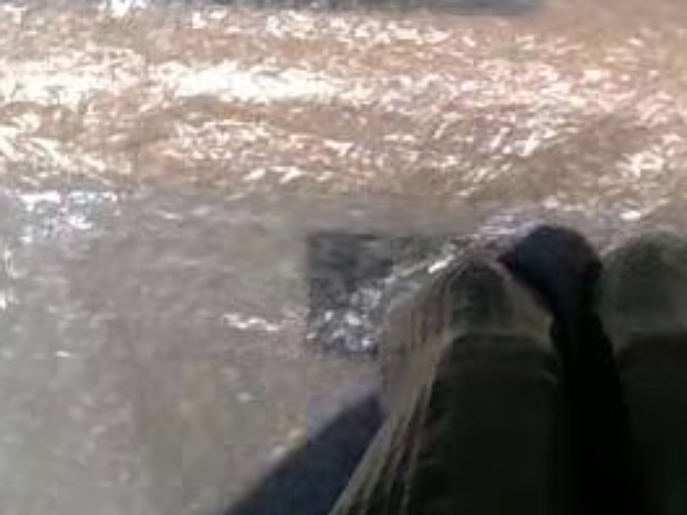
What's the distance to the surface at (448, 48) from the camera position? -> approximately 11.0 inches
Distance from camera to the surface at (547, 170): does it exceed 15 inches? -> nope
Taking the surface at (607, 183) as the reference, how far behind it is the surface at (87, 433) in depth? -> approximately 2.0 inches
